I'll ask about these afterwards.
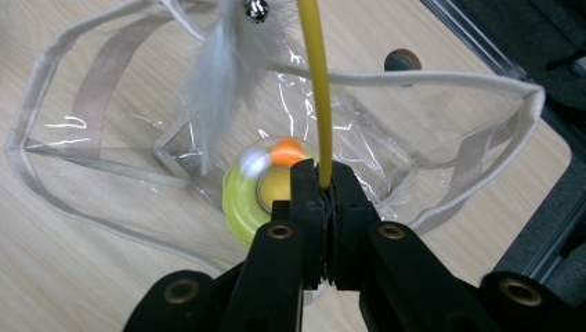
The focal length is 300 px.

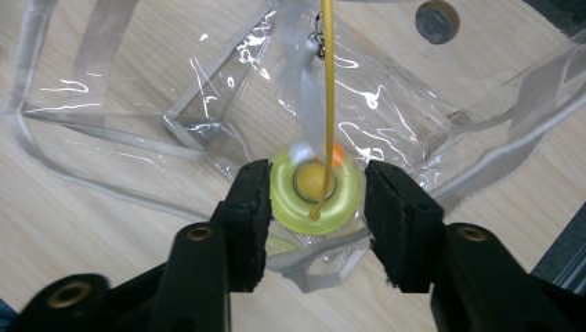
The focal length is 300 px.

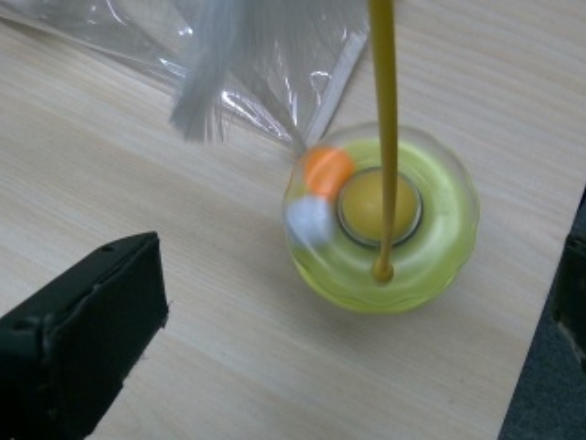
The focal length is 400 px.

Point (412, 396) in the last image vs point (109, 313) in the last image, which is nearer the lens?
point (109, 313) in the last image
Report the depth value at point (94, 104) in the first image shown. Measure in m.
0.257 metres
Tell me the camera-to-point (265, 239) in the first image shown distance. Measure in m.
0.070 metres
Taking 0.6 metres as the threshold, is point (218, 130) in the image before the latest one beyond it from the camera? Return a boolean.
false
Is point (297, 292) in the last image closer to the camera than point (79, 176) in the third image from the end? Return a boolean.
true
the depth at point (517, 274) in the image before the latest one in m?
0.056 metres
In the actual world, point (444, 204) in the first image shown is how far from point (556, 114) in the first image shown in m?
1.282 metres
